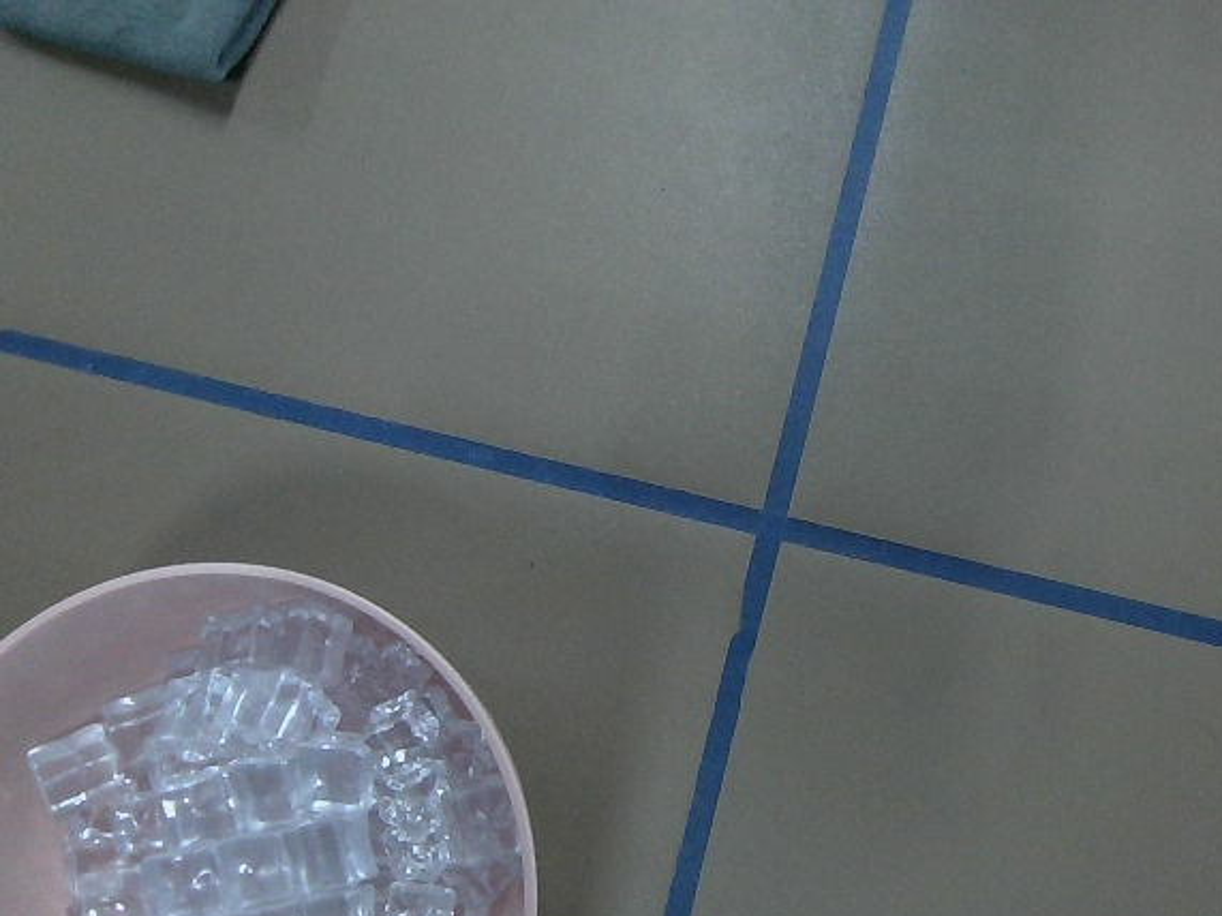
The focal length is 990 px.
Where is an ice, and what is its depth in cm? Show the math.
Location: (78, 760)
Opposite edges: (63, 740), (87, 790)
Size in pixels = sqrt((87 - 63)**2 + (790 - 740)**2) = 55 px
Real size ~ 1.9 cm
Distance from the camera = focal length * real size / size in pixels = 990 * 1.9 / 55 = 34.2 cm
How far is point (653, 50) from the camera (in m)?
0.420
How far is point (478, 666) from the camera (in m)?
0.393
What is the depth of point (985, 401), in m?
0.399
